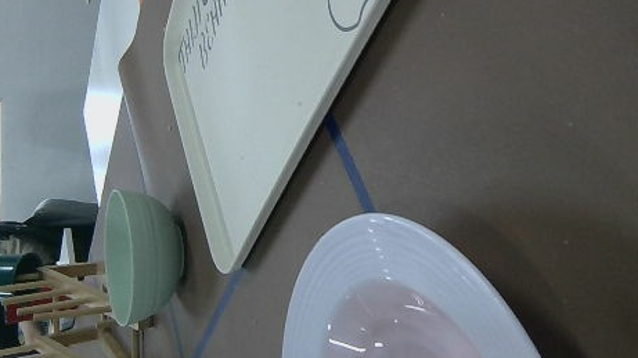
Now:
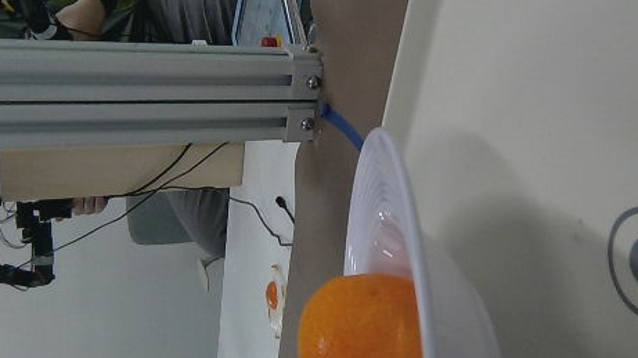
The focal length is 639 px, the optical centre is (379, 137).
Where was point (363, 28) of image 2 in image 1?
out of view
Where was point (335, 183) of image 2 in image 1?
out of view
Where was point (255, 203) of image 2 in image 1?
out of view
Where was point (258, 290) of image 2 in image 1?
out of view
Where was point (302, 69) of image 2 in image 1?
out of view
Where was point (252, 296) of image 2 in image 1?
out of view
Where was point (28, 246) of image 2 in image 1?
out of view
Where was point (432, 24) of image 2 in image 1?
out of view
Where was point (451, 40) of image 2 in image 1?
out of view
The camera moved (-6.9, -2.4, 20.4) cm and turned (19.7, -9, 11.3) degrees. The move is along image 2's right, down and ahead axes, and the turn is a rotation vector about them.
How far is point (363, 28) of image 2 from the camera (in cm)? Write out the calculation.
Match in image 1: out of view, so can't triangulate
Depth ≈ 40.0 cm
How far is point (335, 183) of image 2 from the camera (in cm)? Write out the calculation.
Match in image 1: out of view, so can't triangulate
Depth ≈ 44.7 cm
